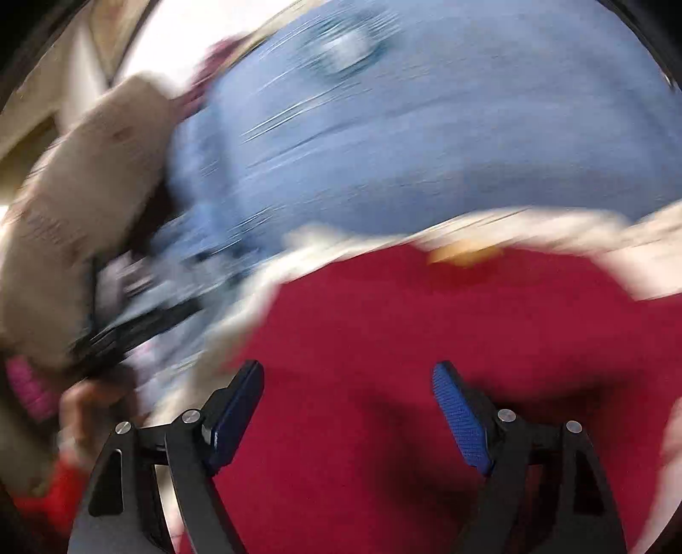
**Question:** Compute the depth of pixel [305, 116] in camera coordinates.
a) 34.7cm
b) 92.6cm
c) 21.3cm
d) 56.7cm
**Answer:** a) 34.7cm

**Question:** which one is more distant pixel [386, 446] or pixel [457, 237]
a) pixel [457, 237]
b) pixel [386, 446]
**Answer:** a) pixel [457, 237]

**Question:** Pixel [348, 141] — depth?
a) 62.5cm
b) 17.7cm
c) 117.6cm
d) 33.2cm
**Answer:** d) 33.2cm

